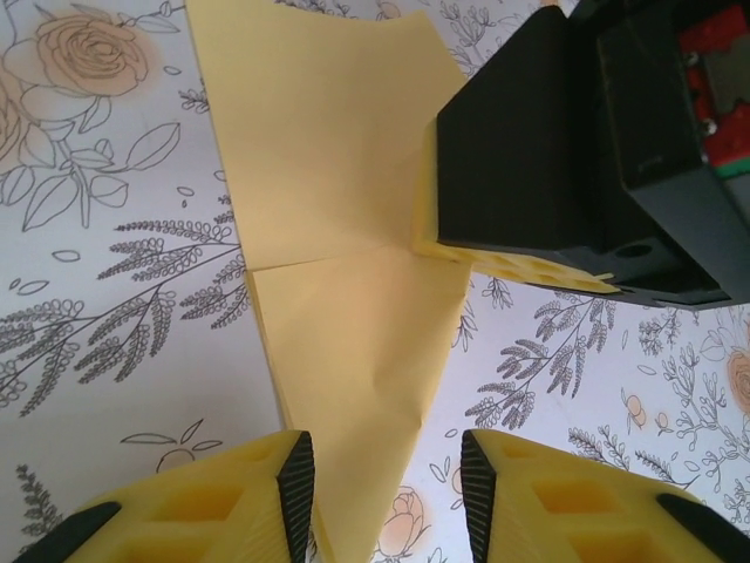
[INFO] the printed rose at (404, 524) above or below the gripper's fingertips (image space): below
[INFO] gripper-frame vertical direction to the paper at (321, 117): up
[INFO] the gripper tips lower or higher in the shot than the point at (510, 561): higher
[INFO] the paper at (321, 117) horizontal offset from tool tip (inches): 1 left
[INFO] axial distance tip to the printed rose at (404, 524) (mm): 20
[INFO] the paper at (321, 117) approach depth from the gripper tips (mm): 101
